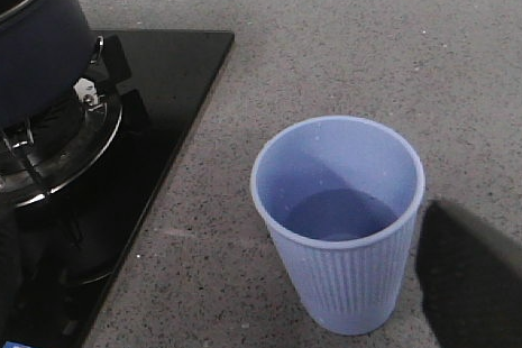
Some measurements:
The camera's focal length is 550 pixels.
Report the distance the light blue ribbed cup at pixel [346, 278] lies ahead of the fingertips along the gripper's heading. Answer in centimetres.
11.4 centimetres
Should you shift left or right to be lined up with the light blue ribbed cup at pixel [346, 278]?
right
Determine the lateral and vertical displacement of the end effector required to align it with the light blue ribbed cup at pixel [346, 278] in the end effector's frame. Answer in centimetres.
right 5.8 centimetres, down 10.3 centimetres
